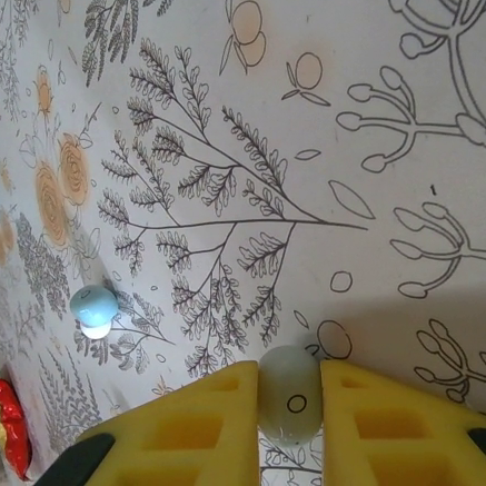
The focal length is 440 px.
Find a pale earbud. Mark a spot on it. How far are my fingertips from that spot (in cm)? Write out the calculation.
Where the fingertips would meet: at (290, 384), depth ~ 9.3 cm
Pale earbud: at (289, 395), depth ~ 8.6 cm
Forward = object depth - fingertip depth = 8.6 - 9.3 = -0.7 cm
Right of the fingertips ~ 0.0 cm
Down from the fingertips ~ -0.1 cm
Total distance = sqrt(forward**2 + right**2 + down**2) = sqrt((-0.7)**2 + 0.0**2 + (-0.1)**2) = 0.7 cm
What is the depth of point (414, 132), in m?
0.070
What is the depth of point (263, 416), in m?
0.087
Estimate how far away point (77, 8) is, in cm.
14.7
